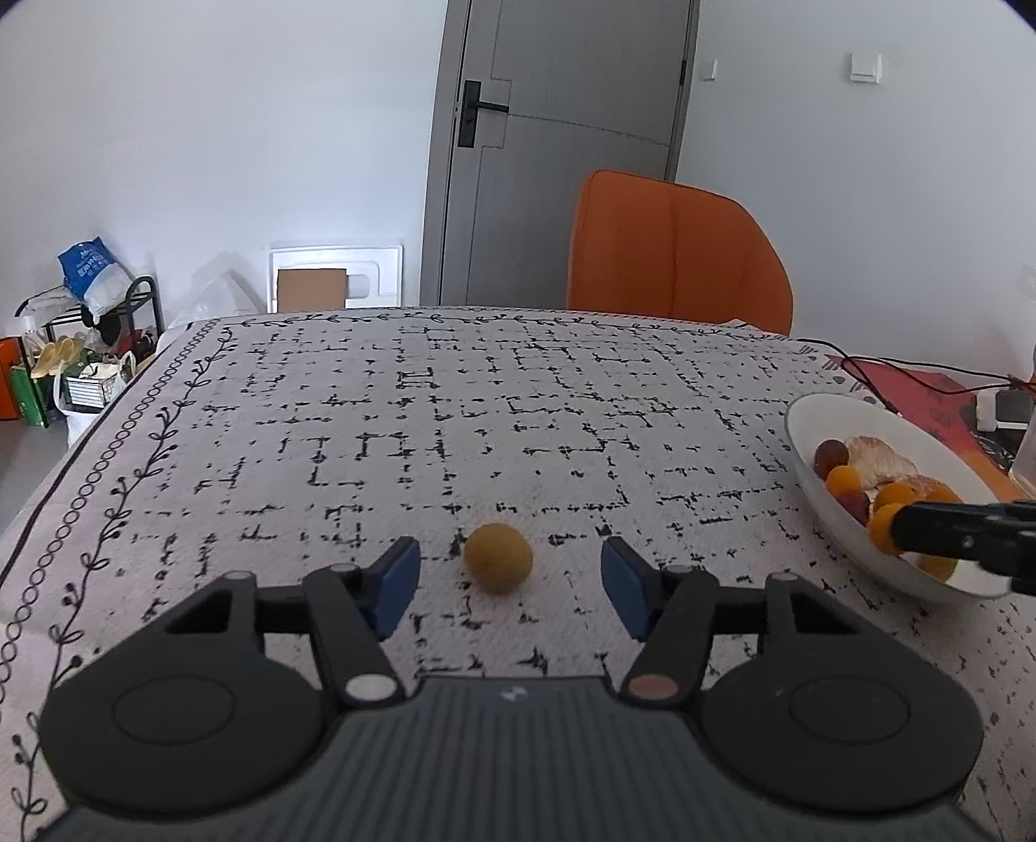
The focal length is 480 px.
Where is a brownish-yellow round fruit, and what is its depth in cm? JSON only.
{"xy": [498, 554], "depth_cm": 17.8}
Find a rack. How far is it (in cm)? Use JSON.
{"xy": [138, 296], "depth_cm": 122.0}
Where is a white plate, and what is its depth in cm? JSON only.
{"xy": [814, 419], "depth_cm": 28.3}
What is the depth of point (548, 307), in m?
1.693
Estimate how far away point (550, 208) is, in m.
1.505
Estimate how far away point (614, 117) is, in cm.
136.6
